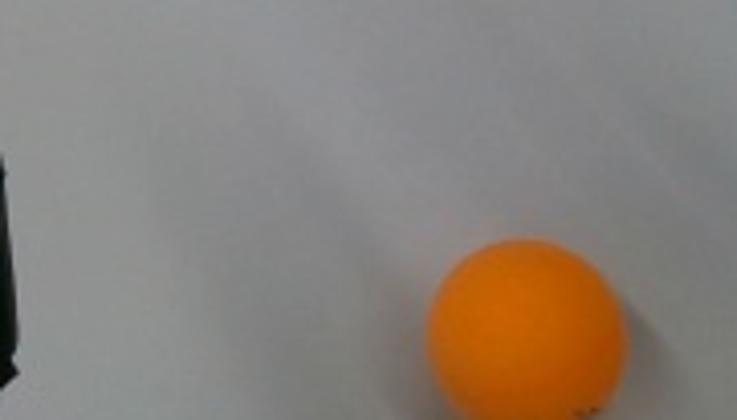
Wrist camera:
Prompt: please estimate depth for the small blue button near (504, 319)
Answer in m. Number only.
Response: Not in the image

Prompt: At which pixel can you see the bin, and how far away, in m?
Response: Can't see any bin

